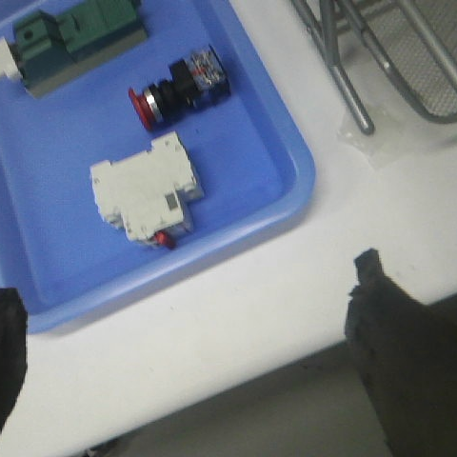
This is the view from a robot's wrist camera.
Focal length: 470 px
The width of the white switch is 7.5 centimeters.
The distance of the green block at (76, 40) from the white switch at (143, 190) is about 14.6 centimeters.
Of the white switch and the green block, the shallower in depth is the white switch.
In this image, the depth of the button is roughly 36.0 centimeters.
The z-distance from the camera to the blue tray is 33.3 centimeters.
